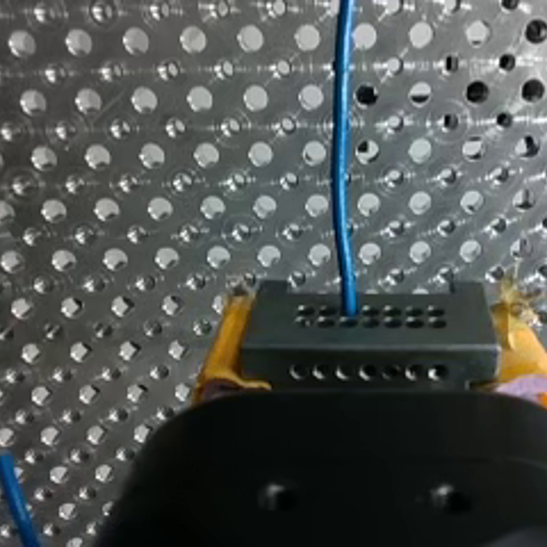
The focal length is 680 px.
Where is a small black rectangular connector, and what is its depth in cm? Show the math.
Location: (418, 340)
Edges: (245, 334), (495, 337)
Apparent size = √((495 - 245)² + (337 - 334)²) = 250 px
True size ≈ 4.1 cm
Depth = focal length · true size / apparent size = 680 · 4.1 / 250 = 11.2 cm
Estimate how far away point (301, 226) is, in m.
0.27
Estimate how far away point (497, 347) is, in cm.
11.2
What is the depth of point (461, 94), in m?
0.26
